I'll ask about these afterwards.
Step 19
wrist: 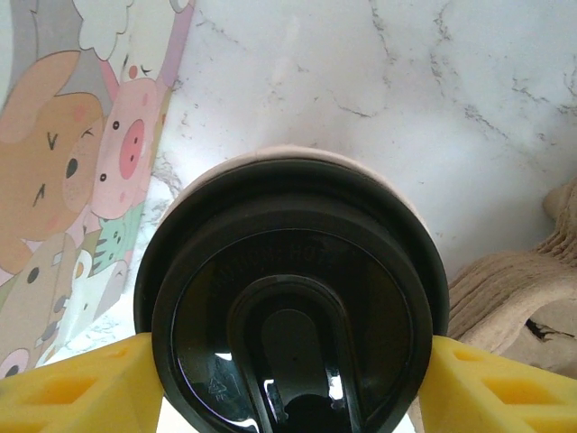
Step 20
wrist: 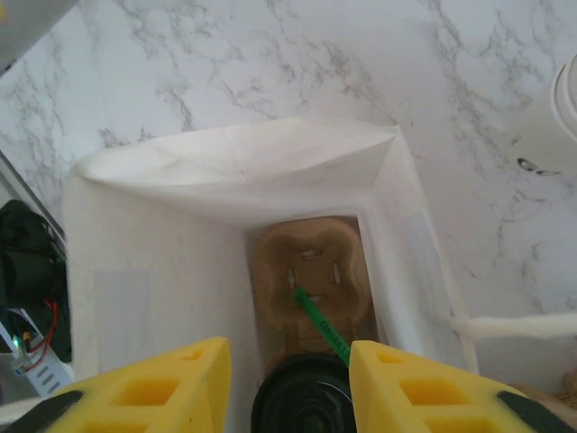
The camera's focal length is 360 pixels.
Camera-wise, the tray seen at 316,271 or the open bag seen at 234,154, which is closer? the open bag
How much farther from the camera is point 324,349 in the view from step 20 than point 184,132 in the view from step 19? 11.3 centimeters
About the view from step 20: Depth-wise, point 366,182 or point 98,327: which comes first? point 98,327
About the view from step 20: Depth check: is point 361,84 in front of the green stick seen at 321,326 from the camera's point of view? no
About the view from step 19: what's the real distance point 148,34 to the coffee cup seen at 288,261 12.8 centimeters
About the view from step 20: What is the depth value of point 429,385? 7.1 centimeters
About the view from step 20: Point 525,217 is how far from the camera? 34.5 centimeters
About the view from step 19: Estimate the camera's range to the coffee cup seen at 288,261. 8.2 centimeters
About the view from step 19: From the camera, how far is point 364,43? 19.3 centimeters
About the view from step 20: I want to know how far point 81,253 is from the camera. 12.3 centimeters
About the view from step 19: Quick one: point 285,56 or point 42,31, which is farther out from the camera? point 285,56
